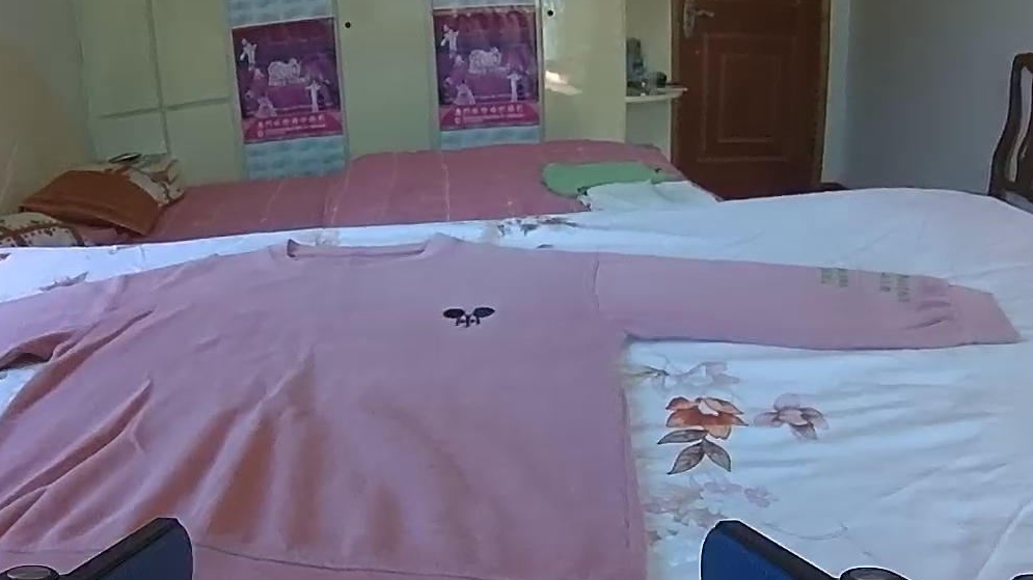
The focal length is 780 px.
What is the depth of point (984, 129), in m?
2.286
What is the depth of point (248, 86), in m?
2.656
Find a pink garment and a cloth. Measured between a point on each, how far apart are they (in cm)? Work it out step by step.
Pink garment: pixel (388, 444), depth: about 48.9 cm
Cloth: pixel (567, 182), depth: about 186.1 cm
Gap across the image: about 56.3 cm
Depth gap = 186.1 - 48.9 = 137.2 cm
Distance = sqrt(gap across the image^2 + depth gap^2) = sqrt(56.3^2 + 137.2^2) = 148.3 cm
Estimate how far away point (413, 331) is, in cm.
63.6
